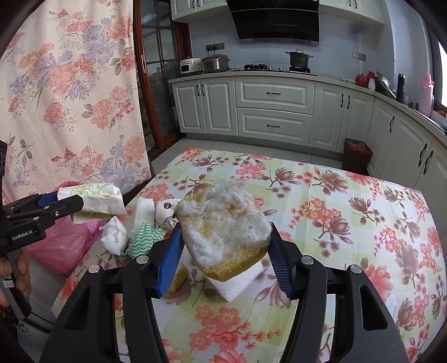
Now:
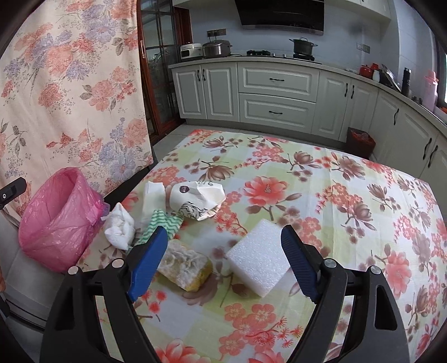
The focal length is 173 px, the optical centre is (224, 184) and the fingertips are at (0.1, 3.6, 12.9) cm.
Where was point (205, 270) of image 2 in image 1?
[180, 274]
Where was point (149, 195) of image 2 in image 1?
[140, 210]
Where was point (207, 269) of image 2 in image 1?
[182, 274]
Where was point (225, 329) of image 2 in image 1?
[195, 327]
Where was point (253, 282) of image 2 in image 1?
[223, 287]
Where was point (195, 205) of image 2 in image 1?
[176, 220]
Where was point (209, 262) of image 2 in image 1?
[184, 269]
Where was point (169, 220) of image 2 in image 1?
[155, 232]
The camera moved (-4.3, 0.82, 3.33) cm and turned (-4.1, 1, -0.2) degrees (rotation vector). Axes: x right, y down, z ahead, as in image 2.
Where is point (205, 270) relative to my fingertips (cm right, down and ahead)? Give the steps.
In image 1: (180, 274)
Lens distortion: too large to triangulate
Depth by eye ≈ 18.4 cm
Right of the camera ≈ -2.2 cm
Down from the camera ≈ 10.1 cm
Offset = (right, down, depth) − fingertips = (-2.2, 10.1, 18.4) − (0.1, 3.6, 12.9) = (-2.3, 6.5, 5.5) cm
Would the fingertips close on that exact spot? no
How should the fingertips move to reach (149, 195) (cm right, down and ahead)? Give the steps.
In image 1: (140, 210)
Lens distortion: too large to triangulate
Depth by eye ≈ 27.6 cm
Right of the camera ≈ -12.8 cm
Down from the camera ≈ 1.9 cm
Offset = (right, down, depth) − fingertips = (-12.8, 1.9, 27.6) − (0.1, 3.6, 12.9) = (-12.9, -1.7, 14.7) cm
Would the fingertips close on that exact spot? no
